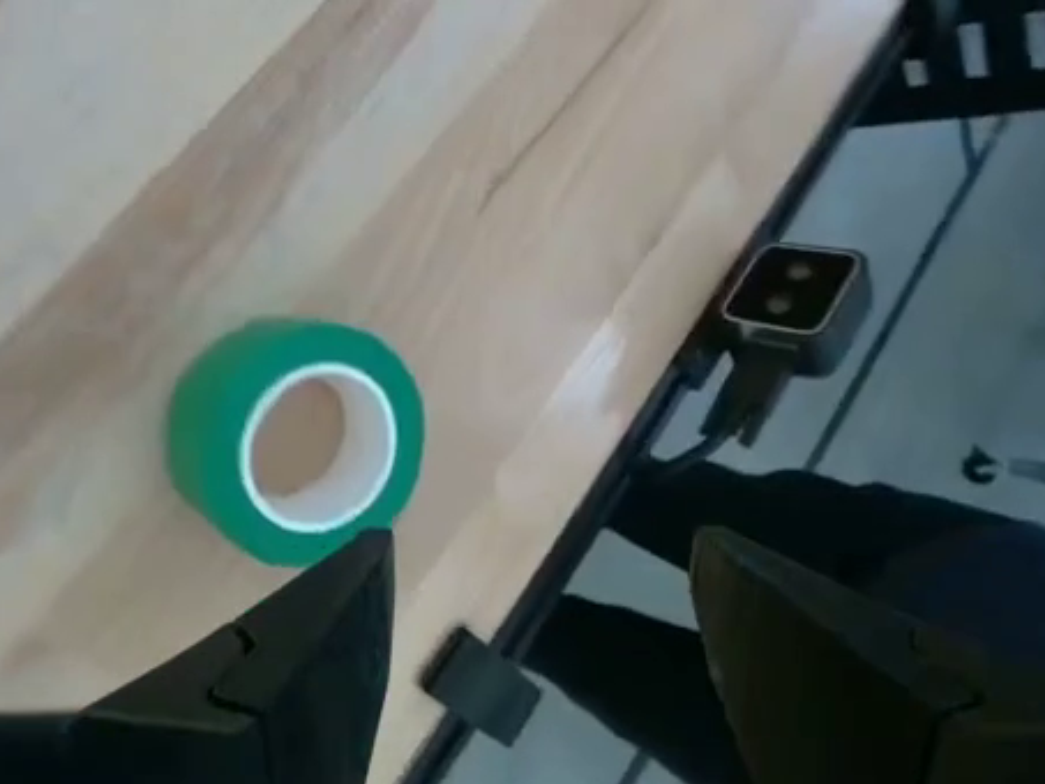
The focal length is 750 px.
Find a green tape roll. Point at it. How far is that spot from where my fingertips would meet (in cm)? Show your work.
Where the fingertips would meet: pixel (541, 552), depth ≈ 11.0 cm
Green tape roll: pixel (289, 529), depth ≈ 17.9 cm
Ahead = object depth - fingertip depth = 17.9 - 11.0 = 6.9 cm
Right of the fingertips ≈ -5.4 cm
Down from the fingertips ≈ 0.7 cm
Distance = √(ahead² + right² + down²) = √(6.9² + (-5.4)² + 0.7²) = 8.8 cm
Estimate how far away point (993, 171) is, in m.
2.378
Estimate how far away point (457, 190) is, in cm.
22.1
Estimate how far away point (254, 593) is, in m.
0.205
